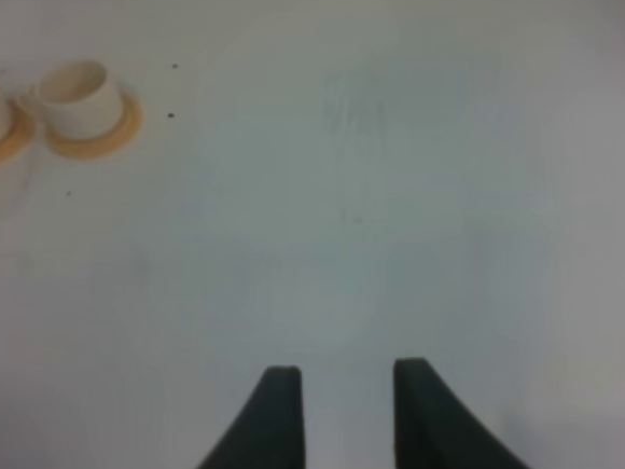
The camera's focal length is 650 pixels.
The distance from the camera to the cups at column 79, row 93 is 47 centimeters.
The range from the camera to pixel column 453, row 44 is 51 centimeters.
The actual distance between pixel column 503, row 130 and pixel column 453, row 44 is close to 10 centimeters.
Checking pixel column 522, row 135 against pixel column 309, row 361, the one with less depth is pixel column 309, row 361.
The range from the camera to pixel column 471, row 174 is 43 centimeters.
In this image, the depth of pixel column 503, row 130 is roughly 45 centimeters.
